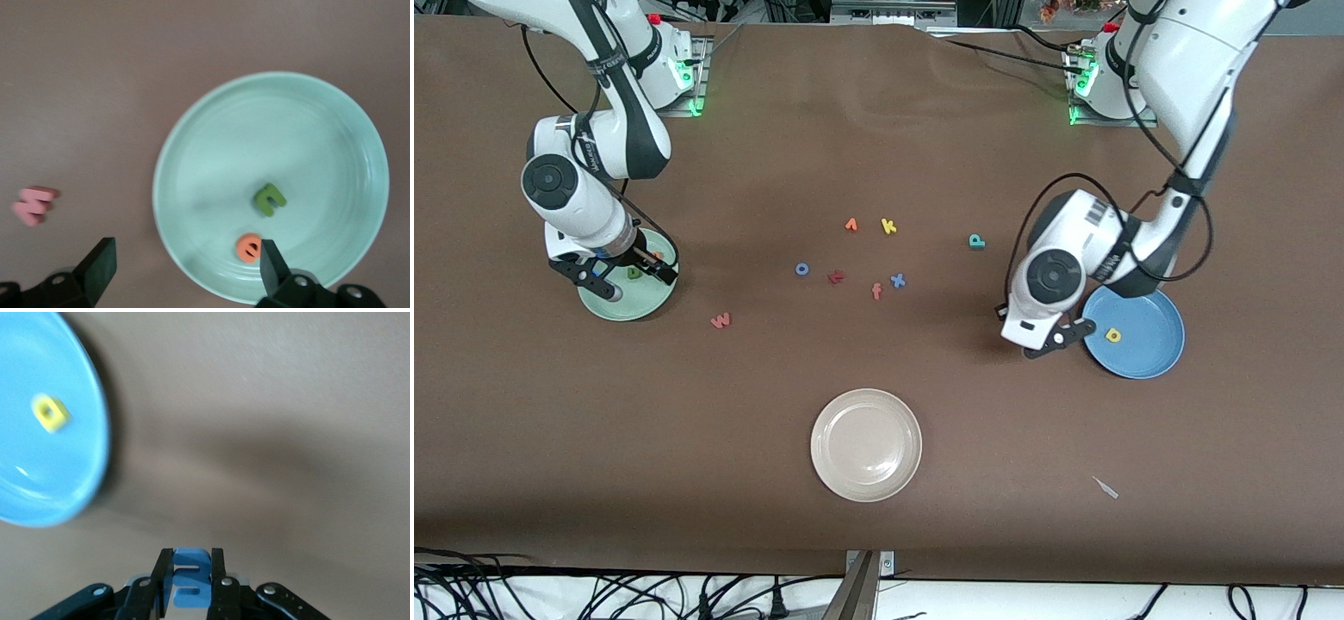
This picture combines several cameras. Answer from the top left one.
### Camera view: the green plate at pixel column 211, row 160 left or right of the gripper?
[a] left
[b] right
[b]

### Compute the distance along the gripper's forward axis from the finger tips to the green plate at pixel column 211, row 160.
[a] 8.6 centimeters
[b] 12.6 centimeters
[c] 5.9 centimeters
[c]

